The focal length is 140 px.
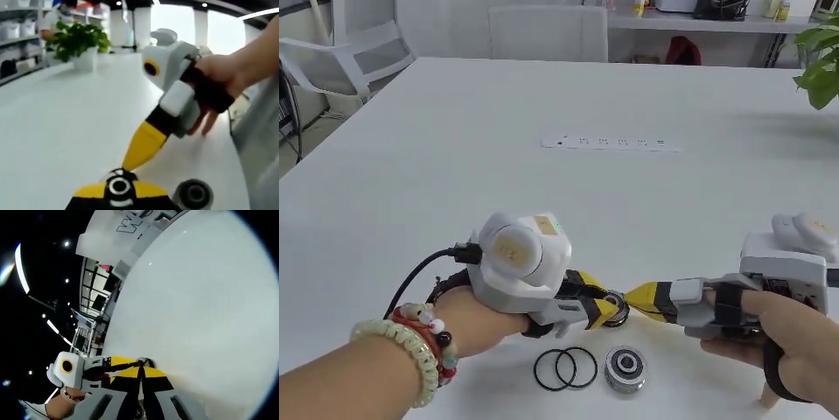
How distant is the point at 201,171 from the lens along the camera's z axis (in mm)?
151

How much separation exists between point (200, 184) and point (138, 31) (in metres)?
5.349

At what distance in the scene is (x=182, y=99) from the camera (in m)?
0.120

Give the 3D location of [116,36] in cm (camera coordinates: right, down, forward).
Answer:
(-74.9, -252.4, 466.5)

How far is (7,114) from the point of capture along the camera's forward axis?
0.259 metres

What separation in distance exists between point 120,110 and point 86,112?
0.072 meters

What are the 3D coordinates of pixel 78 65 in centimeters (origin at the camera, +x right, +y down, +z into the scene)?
(-32.9, -22.6, 70.2)

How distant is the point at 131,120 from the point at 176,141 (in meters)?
0.091

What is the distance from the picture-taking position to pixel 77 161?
15.6 cm

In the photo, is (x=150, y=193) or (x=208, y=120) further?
(x=208, y=120)

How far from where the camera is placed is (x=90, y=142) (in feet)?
0.634

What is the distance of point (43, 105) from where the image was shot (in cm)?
31.2

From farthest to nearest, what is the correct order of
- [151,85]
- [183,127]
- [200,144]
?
[151,85]
[200,144]
[183,127]

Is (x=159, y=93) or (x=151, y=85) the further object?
(x=151, y=85)

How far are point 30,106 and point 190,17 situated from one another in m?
5.321

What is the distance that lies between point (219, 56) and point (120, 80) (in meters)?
0.395

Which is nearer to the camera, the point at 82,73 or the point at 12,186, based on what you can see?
the point at 12,186

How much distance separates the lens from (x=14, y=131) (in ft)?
0.644

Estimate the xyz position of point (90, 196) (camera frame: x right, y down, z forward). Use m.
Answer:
(-0.030, 0.060, 0.074)

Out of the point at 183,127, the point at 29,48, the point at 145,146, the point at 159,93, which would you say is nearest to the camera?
the point at 145,146

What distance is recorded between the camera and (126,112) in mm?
283

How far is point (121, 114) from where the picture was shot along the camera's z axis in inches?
10.87
